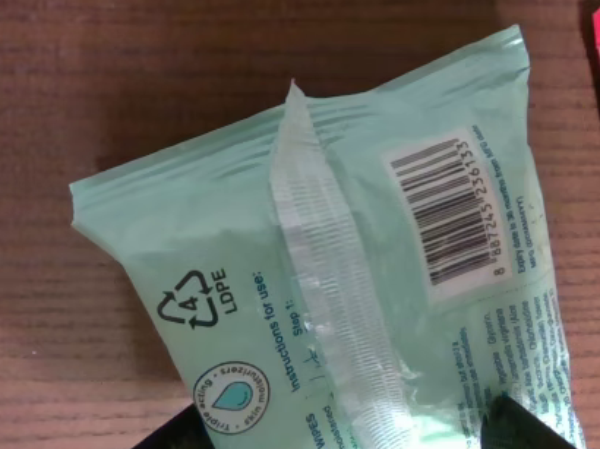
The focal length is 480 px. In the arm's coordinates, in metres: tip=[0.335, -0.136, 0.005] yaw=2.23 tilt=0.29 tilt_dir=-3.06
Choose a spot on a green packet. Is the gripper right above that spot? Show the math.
Green packet: at (327, 240)
Going straight down, the gripper lands at: (347, 422)
Offset right in the picture ≈ -0.004 m
Offset up in the picture ≈ 0.039 m
Picture right, in the arm's axes = (cos(yaw), sin(yaw)) = (cos(2.23), sin(2.23)) = (-0.612, 0.790)
Picture up, in the arm's axes = (-sin(yaw), cos(yaw)) = (-0.790, -0.612)
Move = offset right × picture right + offset up × picture up = -0.004 × (-0.612, 0.790) + 0.039 × (-0.790, -0.612) = (-0.028, -0.027) m
New position = tip + move = (0.335, -0.136) + (-0.028, -0.027) = (0.307, -0.163) m
Length of the move = √((-0.028)² + (-0.027)²) = 0.039 m
Lined up (within 0.02 m)? 0.039 ≥ 0.02, so no
